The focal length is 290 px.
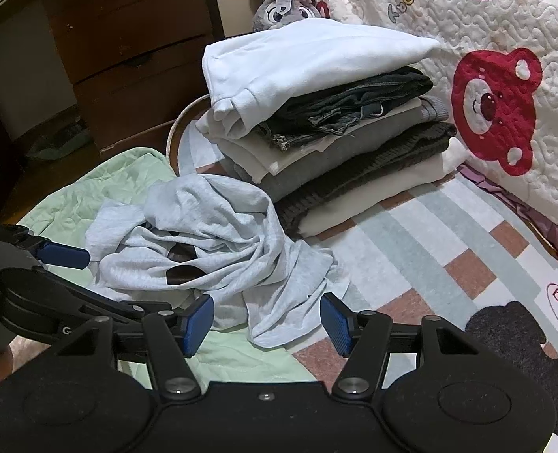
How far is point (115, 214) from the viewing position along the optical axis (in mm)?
362

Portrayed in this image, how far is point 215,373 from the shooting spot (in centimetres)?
27.4

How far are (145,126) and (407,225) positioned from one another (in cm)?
58.7

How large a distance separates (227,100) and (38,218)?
55.0 centimetres

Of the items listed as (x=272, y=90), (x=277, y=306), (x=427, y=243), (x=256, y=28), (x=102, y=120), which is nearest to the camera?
(x=272, y=90)

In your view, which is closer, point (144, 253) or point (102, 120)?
point (144, 253)

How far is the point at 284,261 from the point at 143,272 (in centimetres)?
16.4

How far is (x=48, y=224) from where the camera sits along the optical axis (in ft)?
1.659

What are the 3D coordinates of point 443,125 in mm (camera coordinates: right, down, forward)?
(269, -165, 402)

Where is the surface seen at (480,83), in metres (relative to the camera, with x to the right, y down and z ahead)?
(0.382, -0.270, 0.407)

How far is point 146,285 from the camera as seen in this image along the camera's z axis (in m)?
0.298

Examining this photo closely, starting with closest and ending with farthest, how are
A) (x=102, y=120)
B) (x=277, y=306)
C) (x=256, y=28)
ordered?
1. (x=277, y=306)
2. (x=102, y=120)
3. (x=256, y=28)

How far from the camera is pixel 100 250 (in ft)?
1.075

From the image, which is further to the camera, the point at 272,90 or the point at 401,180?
the point at 401,180

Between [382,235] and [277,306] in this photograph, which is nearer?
[277,306]

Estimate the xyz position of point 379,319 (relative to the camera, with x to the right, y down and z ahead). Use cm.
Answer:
(3.4, 3.1, 9.1)

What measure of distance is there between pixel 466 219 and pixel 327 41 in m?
0.360

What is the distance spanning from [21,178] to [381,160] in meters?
1.149

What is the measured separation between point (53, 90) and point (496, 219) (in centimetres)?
140.3

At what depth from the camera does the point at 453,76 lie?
460 millimetres

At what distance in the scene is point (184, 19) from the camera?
18.69 inches

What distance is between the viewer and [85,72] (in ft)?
1.473

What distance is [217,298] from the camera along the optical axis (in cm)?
28.2
